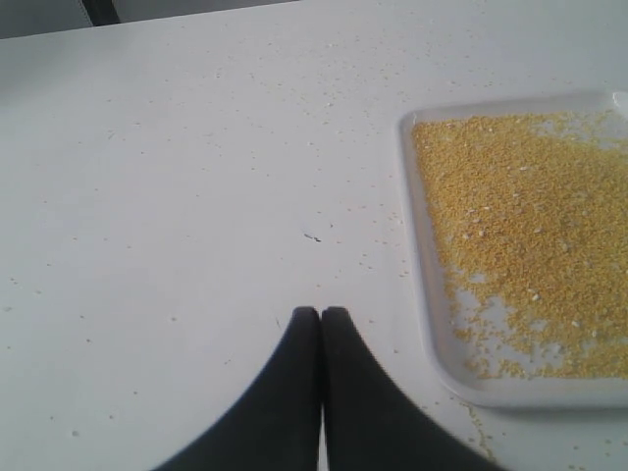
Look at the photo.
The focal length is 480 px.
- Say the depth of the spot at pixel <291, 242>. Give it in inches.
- 13.0 inches
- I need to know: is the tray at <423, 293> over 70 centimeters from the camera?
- no
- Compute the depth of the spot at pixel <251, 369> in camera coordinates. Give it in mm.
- 264 millimeters
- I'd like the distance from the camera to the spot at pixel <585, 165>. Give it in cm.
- 34.2 centimeters
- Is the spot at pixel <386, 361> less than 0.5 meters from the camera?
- yes
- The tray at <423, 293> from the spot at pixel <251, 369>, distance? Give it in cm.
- 10.7 centimeters
